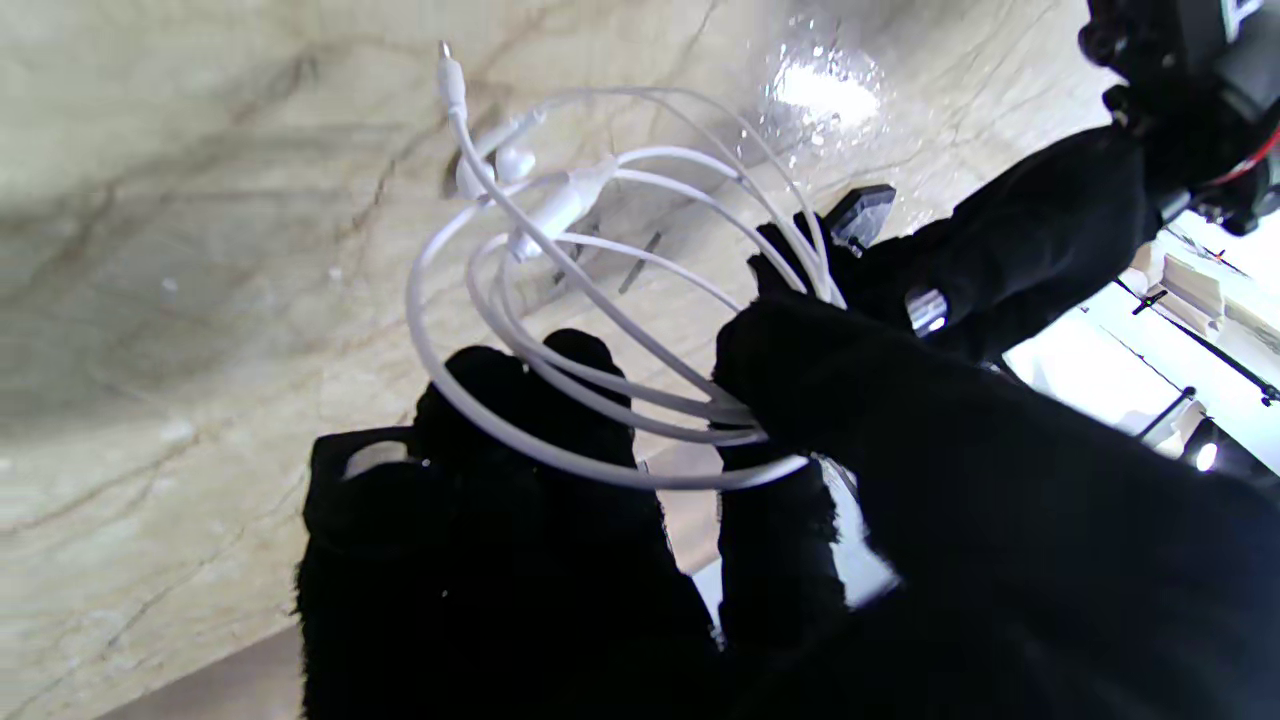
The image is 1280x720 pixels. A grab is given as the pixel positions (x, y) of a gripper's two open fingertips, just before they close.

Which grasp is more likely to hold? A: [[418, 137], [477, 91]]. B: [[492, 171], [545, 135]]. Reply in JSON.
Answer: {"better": "A", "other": "misses"}

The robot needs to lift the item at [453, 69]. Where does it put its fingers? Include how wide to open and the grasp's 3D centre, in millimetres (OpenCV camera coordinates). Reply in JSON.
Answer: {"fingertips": [[411, 140], [480, 82]], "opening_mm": 29, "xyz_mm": [-62, -80, 174]}

